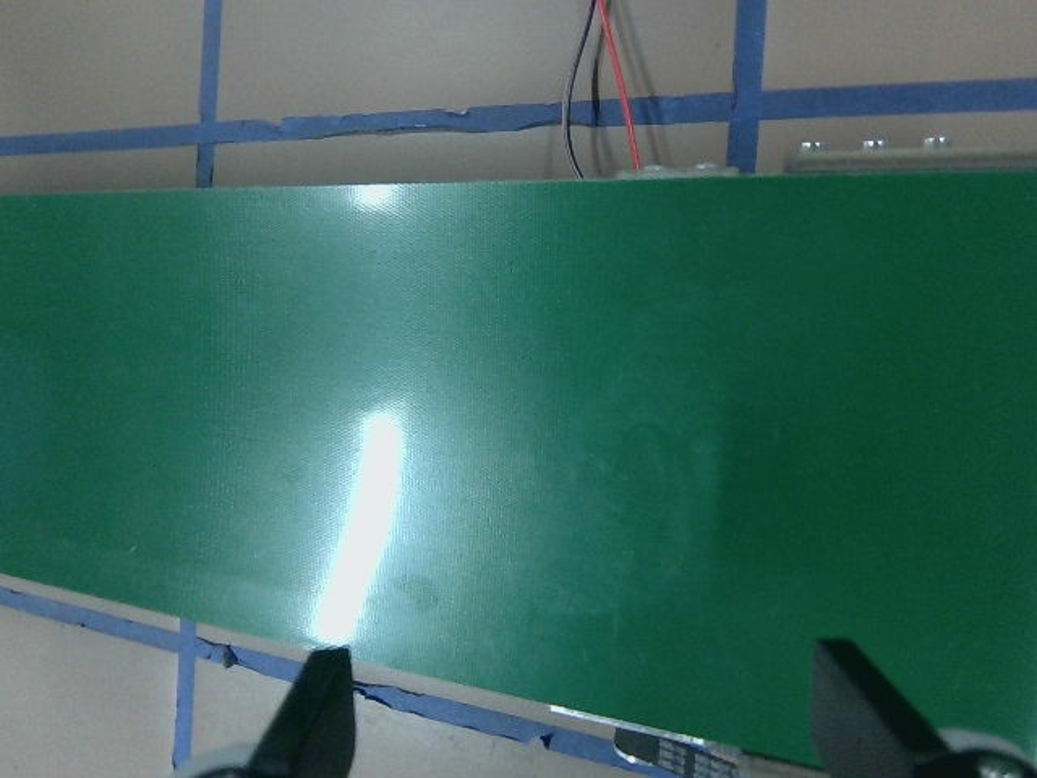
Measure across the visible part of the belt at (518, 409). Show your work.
Actual size ≈ 14.7 cm
Edge pixels: (518, 183), (518, 696)
Size in the image = 696 - 183 = 513 px
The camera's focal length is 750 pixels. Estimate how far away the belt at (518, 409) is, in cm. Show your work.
Depth = focal length * actual size / size in the image = 750 * 14.7 / 513 = 21.5 cm
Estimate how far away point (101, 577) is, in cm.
27.4
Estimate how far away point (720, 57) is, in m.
0.258
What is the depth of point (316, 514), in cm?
24.2
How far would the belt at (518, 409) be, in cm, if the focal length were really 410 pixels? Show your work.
Depth = focal length * actual size / size in the image = 410 * 14.7 / 513 = 11.7 cm
